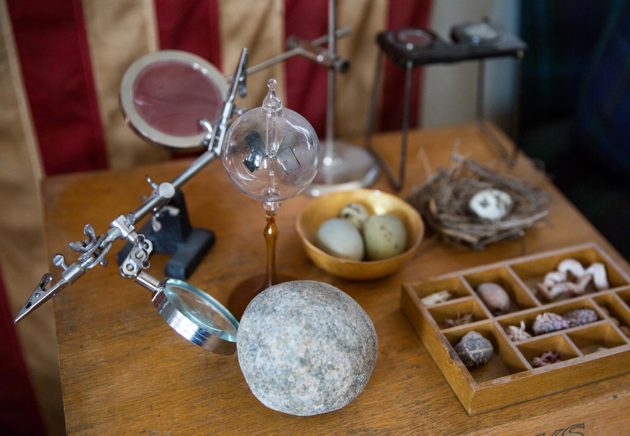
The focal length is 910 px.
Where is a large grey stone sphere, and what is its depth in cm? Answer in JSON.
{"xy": [306, 347], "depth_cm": 63.5}
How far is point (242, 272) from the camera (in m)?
0.817
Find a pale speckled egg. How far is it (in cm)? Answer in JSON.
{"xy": [340, 239], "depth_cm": 78.4}
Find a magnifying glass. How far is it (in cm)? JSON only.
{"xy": [171, 98], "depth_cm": 82.2}
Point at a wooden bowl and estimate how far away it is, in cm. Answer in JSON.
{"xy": [373, 207], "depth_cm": 85.9}
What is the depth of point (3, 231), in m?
1.004
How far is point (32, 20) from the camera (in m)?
0.897
